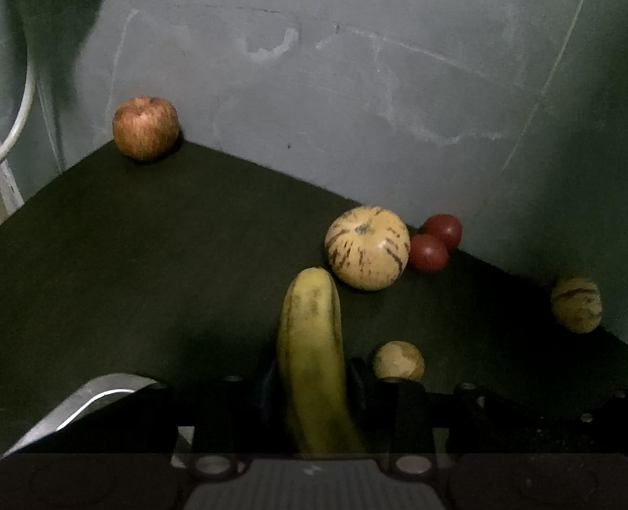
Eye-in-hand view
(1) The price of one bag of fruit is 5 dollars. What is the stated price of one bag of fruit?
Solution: 5 dollars
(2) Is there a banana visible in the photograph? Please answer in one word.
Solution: Yes
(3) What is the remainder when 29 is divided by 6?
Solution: Five
(4) Is the surface at (249,109) nearer the camera than the surface at (514,182), or is it the reverse?
Solution: The surface at (514,182).
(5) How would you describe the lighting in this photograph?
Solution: The lighting is dim, leaving much of the lower part of the scene in shadow.
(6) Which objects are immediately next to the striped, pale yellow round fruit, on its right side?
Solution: Two small red round fruits
(7) Is the surface at (532,164) less than 0.5 metres out from the lens? (Y/N)
Solution: Y.
